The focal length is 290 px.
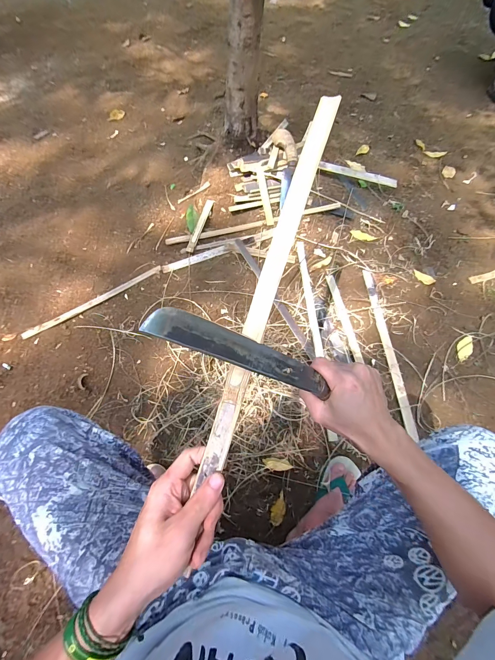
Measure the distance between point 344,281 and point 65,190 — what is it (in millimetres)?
1208

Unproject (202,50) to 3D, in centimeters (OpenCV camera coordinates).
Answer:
(-30.4, -188.1, 198.7)

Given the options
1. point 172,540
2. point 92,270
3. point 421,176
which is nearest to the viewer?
point 172,540

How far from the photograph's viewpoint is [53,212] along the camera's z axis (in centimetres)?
119.4

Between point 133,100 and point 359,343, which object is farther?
point 133,100

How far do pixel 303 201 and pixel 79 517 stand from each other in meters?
0.505

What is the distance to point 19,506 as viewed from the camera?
38.5 cm

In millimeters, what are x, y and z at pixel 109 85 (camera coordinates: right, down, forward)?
(-802, -1423, 1715)

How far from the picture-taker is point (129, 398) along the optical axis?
2.758 ft

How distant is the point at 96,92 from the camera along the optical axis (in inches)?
65.38

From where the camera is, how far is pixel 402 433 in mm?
350

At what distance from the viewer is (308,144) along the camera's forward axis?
1.259 ft

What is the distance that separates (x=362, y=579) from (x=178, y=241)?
3.383ft

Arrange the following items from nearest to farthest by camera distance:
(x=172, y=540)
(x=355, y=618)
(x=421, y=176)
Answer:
(x=172, y=540), (x=355, y=618), (x=421, y=176)

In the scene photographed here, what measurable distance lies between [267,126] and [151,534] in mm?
1694

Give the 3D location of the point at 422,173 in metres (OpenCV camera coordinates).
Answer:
(0.822, -0.732, 1.382)

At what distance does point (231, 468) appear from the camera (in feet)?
2.425

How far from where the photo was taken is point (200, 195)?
3.796 ft

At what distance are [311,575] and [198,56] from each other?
2684 millimetres

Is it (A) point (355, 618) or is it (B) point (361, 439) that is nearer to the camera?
(B) point (361, 439)

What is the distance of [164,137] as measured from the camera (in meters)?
1.415

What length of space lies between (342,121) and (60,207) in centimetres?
144.1

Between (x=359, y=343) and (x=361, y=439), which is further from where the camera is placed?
(x=359, y=343)
